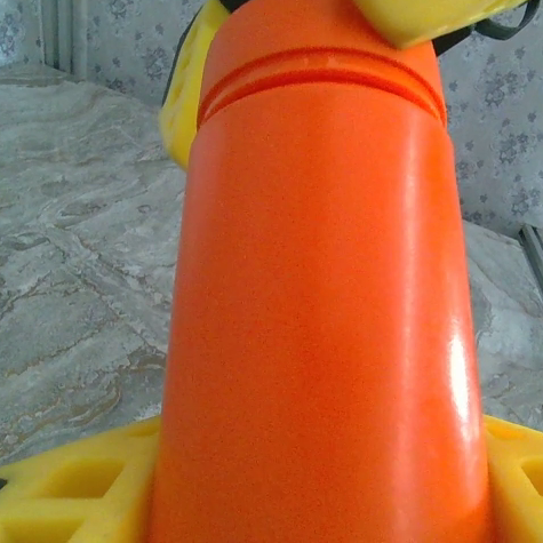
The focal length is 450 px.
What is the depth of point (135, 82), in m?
0.658
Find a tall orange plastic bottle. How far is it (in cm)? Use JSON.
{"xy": [324, 416], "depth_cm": 5.4}
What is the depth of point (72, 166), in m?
0.435
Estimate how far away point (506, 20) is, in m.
0.545
